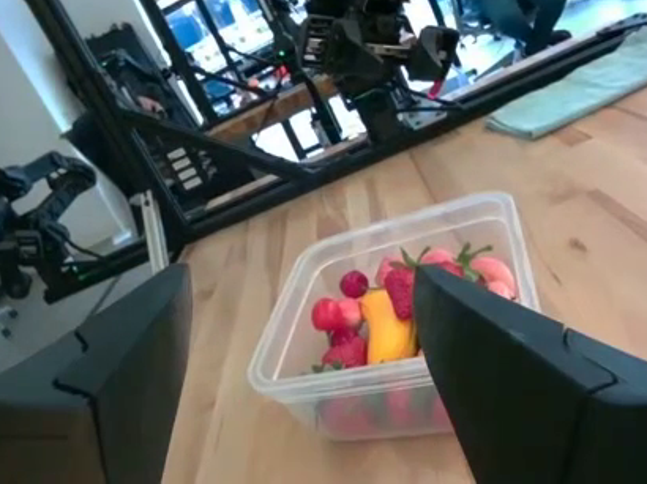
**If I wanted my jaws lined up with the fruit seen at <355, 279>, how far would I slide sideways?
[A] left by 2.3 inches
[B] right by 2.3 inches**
B

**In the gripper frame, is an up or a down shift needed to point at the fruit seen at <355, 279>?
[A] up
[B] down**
B

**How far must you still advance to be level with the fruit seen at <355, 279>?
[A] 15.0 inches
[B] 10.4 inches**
B

